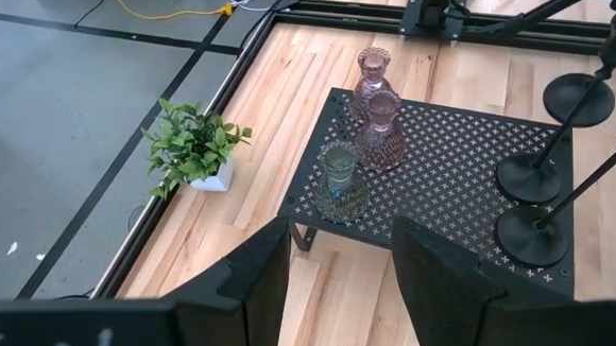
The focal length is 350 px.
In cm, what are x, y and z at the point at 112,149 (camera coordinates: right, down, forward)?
(-105.8, -12.9, 185.8)

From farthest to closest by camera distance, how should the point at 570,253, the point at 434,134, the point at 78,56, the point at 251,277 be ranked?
1. the point at 78,56
2. the point at 434,134
3. the point at 570,253
4. the point at 251,277

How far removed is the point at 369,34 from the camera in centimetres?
77.1

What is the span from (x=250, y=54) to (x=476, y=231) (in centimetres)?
61.6

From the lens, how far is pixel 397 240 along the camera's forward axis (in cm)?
10.1

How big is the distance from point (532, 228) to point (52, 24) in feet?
10.820

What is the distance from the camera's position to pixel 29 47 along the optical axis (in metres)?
2.462

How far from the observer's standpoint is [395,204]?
0.408 metres

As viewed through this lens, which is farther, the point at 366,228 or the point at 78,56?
the point at 78,56

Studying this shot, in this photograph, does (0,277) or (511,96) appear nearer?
(511,96)

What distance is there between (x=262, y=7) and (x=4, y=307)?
258.4cm

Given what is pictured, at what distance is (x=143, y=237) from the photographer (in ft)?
1.874

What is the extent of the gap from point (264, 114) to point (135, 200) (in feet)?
4.094

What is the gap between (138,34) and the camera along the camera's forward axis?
2.370 metres

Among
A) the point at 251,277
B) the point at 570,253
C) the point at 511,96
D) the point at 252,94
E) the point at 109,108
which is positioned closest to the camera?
the point at 251,277

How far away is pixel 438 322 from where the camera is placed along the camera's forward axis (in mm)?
76

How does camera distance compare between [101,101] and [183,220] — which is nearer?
[183,220]

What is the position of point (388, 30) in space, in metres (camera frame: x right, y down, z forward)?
(0.178, -0.317, 0.759)

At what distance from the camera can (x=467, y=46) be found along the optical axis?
0.709 m

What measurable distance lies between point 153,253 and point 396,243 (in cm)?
55.3

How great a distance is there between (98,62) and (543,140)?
2.589m

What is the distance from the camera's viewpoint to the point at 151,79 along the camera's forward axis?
2110 mm

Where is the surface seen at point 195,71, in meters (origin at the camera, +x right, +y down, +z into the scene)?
(-0.680, -0.616, 2.093)
